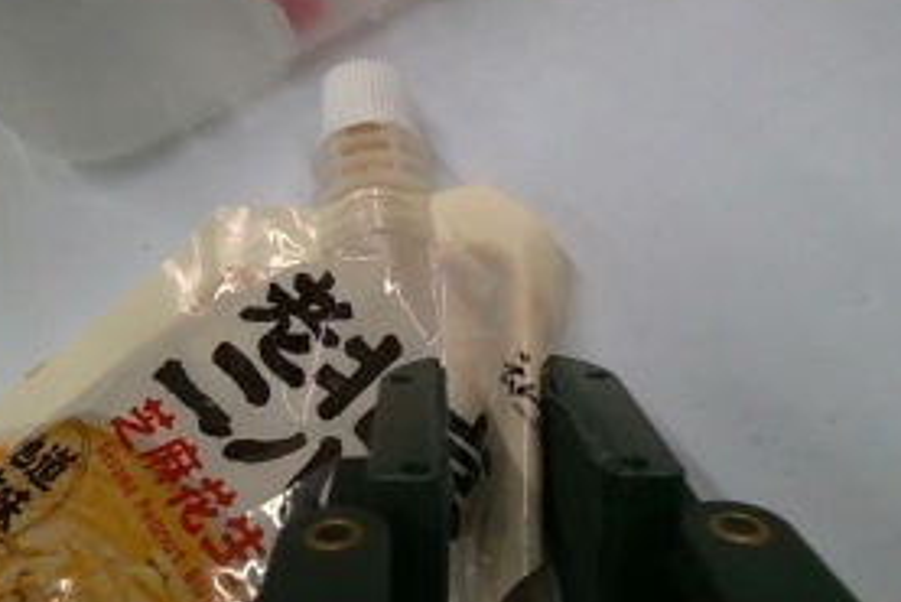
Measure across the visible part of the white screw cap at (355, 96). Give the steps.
Actual span ~ 1.5 cm
Opposite edges: (322, 98), (403, 95)
Span in pixels = sqrt((403 - 322)**2 + (98 - 95)**2) = 81 px
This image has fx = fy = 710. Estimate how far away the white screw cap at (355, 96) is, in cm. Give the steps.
Distance from the camera = focal length * actual span / span in pixels = 710 * 1.5 / 81 = 13.1 cm
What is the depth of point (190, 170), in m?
0.156
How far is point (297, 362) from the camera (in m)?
0.120
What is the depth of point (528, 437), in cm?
8.7
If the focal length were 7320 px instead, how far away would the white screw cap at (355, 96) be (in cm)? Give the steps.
Distance from the camera = focal length * actual span / span in pixels = 7320 * 1.5 / 81 = 135.6 cm
